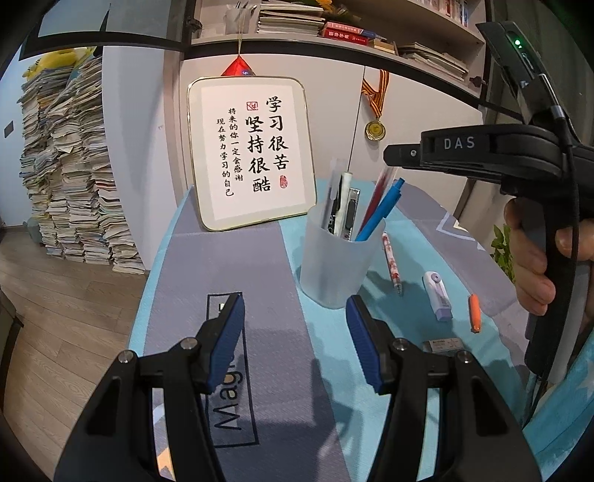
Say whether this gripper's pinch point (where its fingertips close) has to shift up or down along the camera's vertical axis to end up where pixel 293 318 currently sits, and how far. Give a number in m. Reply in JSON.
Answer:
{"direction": "down", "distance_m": 0.044}

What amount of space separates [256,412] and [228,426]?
0.089 ft

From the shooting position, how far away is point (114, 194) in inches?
26.08

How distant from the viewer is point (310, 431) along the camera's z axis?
5.24 inches

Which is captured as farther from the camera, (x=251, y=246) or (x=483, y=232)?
(x=483, y=232)

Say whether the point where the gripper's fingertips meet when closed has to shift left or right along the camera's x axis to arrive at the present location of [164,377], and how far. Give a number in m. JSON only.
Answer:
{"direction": "left", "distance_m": 0.043}

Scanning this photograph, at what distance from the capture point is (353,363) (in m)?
0.187

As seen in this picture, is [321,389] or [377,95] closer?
[321,389]

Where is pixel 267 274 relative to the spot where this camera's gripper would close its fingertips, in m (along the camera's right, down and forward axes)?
(-0.037, 0.004, 0.140)

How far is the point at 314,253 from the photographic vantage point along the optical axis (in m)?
0.210

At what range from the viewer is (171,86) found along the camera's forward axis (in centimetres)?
44.7

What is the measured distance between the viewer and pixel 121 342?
23.69 inches

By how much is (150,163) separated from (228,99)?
41.6 cm

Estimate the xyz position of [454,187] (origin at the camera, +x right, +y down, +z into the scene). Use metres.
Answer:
(0.638, -0.222, 0.749)

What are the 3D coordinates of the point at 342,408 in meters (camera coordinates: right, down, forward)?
(0.037, 0.139, 0.150)

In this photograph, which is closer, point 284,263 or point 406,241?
point 284,263

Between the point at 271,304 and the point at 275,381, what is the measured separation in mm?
87

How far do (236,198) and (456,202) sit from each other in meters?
0.912

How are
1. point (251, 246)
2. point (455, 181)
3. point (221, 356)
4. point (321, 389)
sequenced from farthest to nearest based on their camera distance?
point (455, 181) > point (251, 246) > point (321, 389) > point (221, 356)

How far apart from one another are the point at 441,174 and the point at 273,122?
2.301ft

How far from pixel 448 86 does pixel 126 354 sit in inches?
37.05

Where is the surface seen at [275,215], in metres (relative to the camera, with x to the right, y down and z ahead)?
(-0.035, -0.042, 0.355)

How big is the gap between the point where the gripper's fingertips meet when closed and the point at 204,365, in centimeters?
7.2

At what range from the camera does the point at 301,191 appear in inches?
14.44

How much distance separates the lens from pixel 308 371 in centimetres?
17.8

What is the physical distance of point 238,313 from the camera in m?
0.108

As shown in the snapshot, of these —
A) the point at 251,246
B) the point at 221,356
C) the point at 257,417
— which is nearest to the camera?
the point at 221,356
